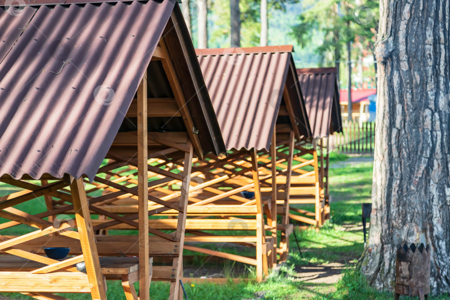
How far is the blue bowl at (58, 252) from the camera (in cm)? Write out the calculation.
Opposite edges: (43, 250), (70, 250)
True span ≈ 24.7 cm
Span in pixels = 70 - 43 = 27 px
Focal length ≈ 530 px
Distance from the camera = focal length * true span / span in pixels = 530 * 24.7 / 27 = 484.9 cm
